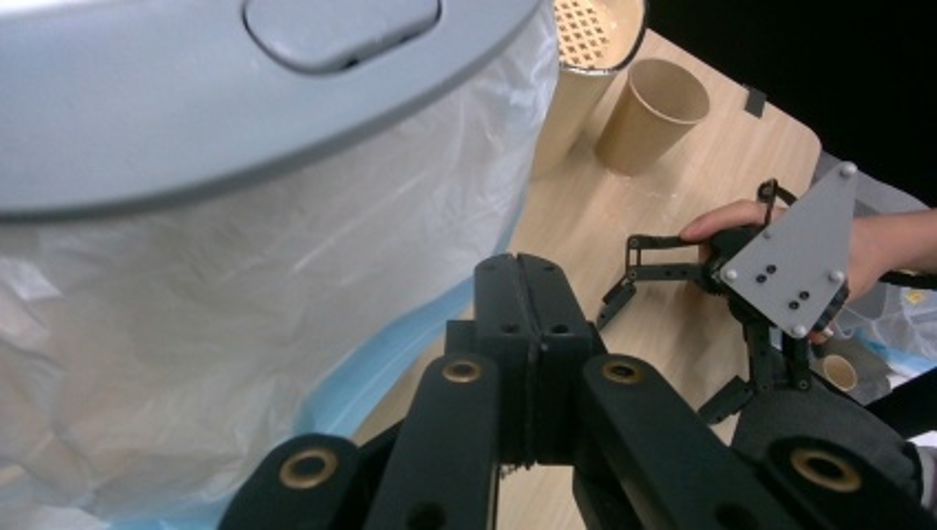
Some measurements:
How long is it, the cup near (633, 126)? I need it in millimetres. 97
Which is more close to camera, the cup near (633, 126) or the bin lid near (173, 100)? bin lid
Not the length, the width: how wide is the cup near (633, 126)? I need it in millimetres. 59
